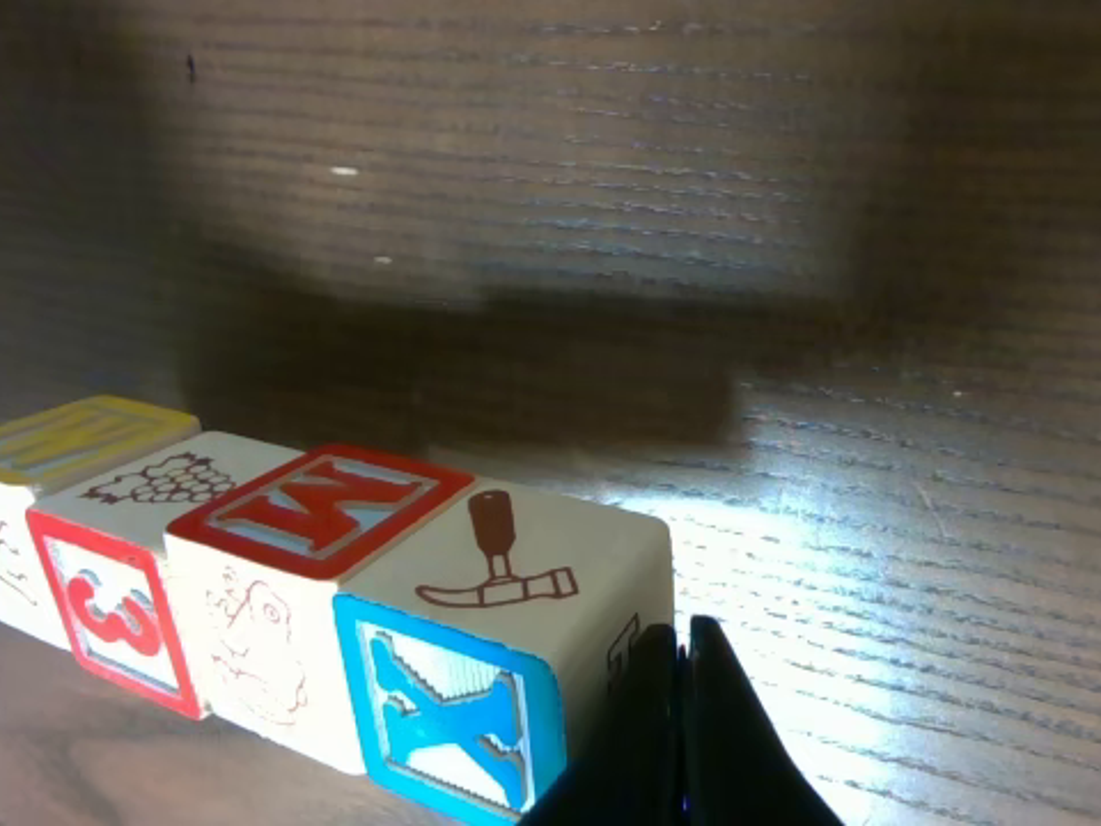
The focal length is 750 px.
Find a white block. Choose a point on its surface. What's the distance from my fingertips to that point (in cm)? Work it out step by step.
Where the fingertips would meet: pixel (659, 683), depth: about 9.5 cm
White block: pixel (134, 620), depth: about 10.6 cm
Ahead = object depth - fingertip depth = 10.6 - 9.5 = 1.1 cm
Right of the fingertips: about -7.6 cm
Down from the fingertips: about -0.4 cm
Distance = sqrt(ahead^2 + right^2 + down^2) = sqrt(1.1^2 + (-7.6)^2 + (-0.4)^2) = 7.7 cm
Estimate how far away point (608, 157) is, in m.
0.126
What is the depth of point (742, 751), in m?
0.062
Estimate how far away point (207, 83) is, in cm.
14.2
